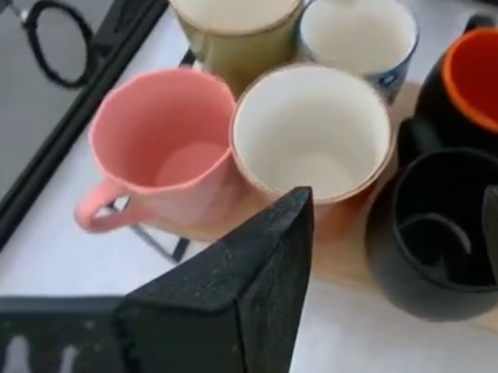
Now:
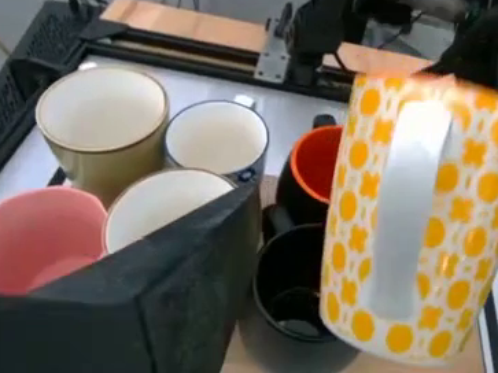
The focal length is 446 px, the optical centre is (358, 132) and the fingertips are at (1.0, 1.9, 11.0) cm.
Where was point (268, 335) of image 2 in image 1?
[397, 267]
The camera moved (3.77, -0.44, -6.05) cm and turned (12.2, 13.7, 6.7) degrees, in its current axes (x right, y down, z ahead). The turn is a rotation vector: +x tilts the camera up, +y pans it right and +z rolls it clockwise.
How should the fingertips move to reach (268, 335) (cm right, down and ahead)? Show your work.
In image 1: (397, 267)
Lens distortion: small
Without the rotation = (397, 267) rotated by (-12.2, -13.7, -6.7) degrees = (311, 381)
Parallax in y = 381 − 335 = 46 px
Pixels from centre = 381 − 132 = 249 px
Depth = (focal length × move down − pixels from centre × move ahead) / parallax = (446 × (-0.44) − 249 × (-6.05)) / 46 = (-196.24 − (-1506.45)) / 46 = 1310.21 / 46 = 28.5 cm
Right of the camera = (x − centre x) × depth / focal length = (268 − 358) × 28.5 / 446 = -5.8 cm
Down from the camera = (y − centre y) × depth / focal length = (335 − 132) × 28.5 / 446 = 13.0 cm
Offset = (right, down, depth) − fingertips = (-5.8, 13.0, 28.5) − (1.0, 1.9, 11.0) = (-6.8, 11.1, 17.5) cm
Between the fingers? no
